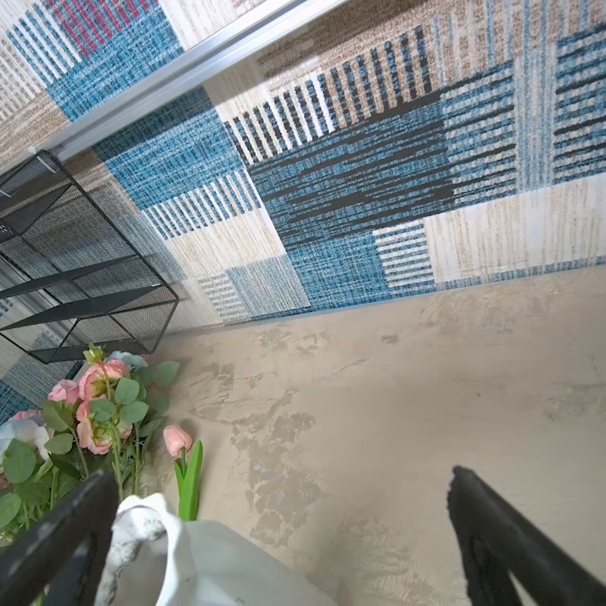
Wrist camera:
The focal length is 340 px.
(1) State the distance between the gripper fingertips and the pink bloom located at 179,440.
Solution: The pink bloom located at 179,440 is 44.6 centimetres away.
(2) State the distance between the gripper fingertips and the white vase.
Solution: The white vase is 9.1 centimetres away.
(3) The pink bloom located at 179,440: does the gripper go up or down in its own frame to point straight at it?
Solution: Move down.
